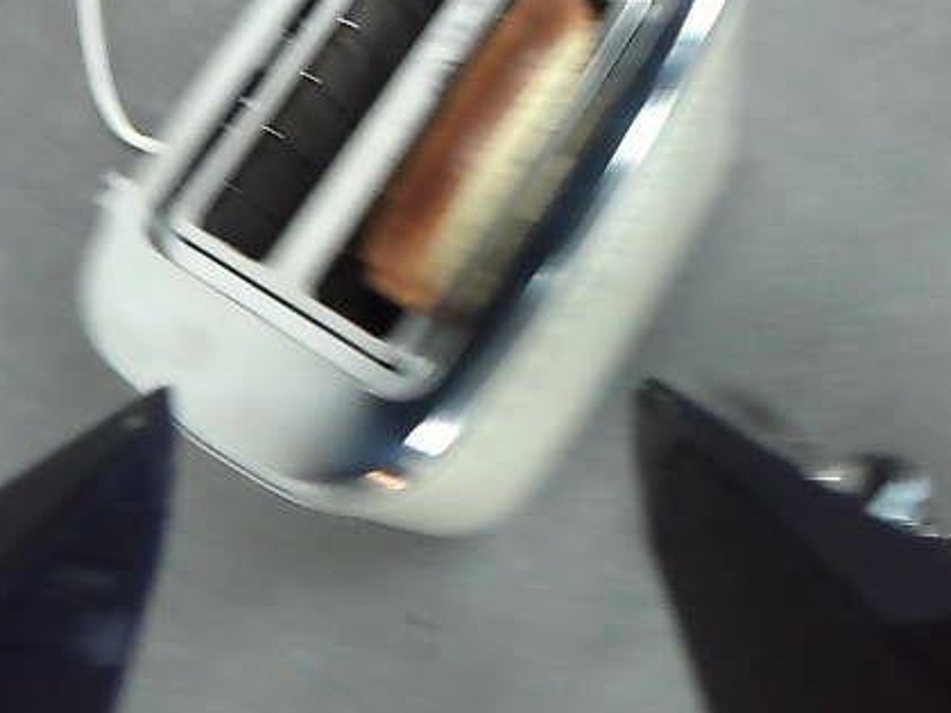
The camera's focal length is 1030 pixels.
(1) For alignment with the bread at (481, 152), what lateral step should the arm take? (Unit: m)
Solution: Right: 0.023 m.
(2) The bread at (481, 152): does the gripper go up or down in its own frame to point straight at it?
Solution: Down.
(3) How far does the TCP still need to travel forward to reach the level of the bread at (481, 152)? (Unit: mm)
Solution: 204 mm.
